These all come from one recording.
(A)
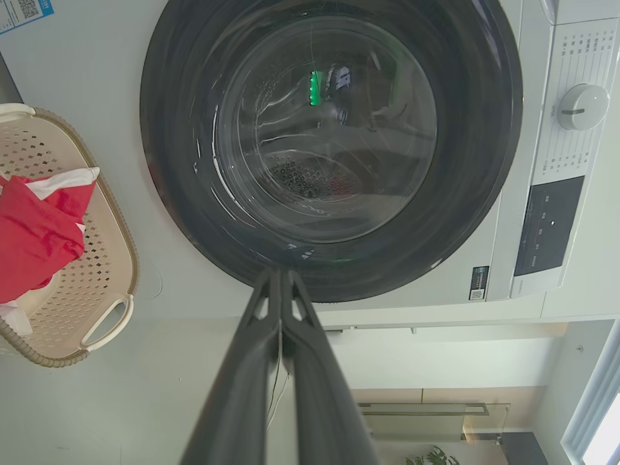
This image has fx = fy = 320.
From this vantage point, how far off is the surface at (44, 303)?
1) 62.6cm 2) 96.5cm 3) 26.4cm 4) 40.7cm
4
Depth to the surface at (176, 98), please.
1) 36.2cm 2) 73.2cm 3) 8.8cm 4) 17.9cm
1
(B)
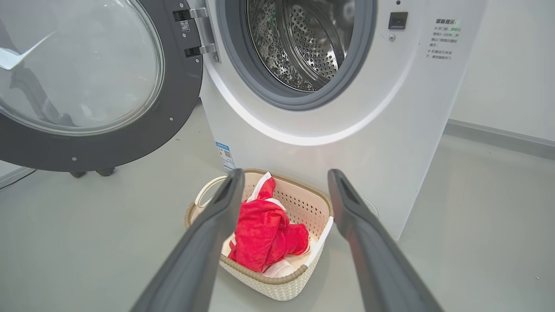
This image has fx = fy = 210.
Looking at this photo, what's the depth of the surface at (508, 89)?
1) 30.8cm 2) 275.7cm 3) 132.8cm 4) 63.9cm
4
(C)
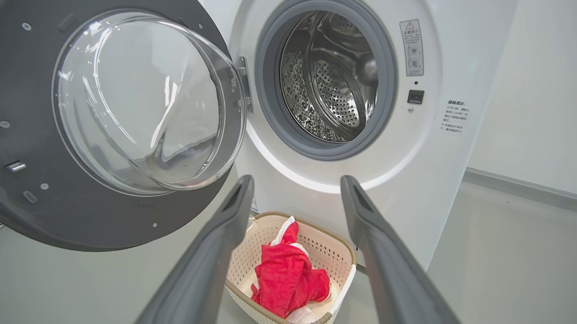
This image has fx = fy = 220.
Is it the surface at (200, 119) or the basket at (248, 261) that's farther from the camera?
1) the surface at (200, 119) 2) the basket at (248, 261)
2
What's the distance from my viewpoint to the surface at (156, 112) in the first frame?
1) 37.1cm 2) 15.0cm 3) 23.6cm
1
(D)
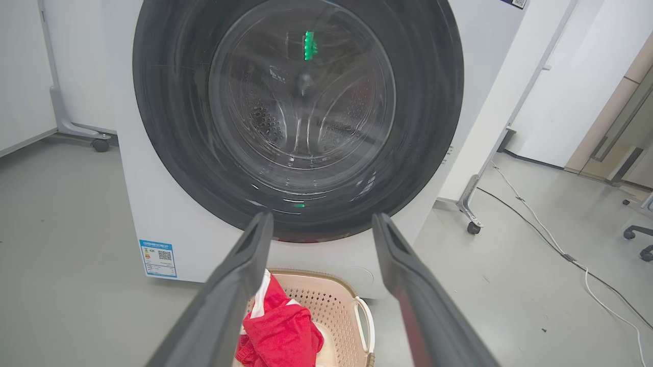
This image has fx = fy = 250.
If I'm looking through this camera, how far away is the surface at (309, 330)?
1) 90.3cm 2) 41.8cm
2
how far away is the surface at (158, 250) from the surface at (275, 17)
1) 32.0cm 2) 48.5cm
2
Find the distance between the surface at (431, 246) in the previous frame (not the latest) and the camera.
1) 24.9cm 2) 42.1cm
2
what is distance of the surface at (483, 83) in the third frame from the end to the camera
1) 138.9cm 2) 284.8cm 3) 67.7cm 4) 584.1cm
3
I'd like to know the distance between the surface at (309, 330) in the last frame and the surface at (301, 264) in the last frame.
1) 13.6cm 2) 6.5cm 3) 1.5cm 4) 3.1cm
1
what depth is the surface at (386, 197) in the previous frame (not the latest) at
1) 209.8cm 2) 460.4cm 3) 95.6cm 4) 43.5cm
4
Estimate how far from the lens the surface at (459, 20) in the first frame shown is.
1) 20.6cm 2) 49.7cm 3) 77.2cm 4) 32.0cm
4
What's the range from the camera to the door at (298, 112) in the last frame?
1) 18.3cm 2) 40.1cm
2
